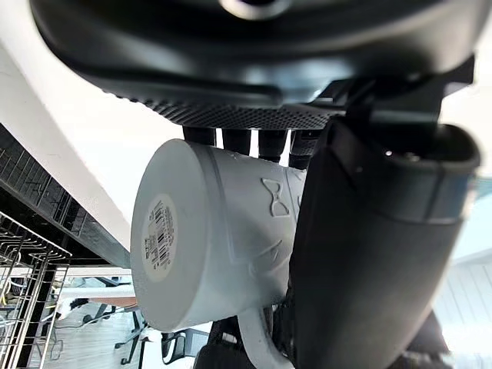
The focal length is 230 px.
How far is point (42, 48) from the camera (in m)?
0.148
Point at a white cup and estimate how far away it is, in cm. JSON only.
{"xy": [207, 231], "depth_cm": 7.0}
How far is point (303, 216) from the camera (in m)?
0.060
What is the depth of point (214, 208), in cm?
7.3
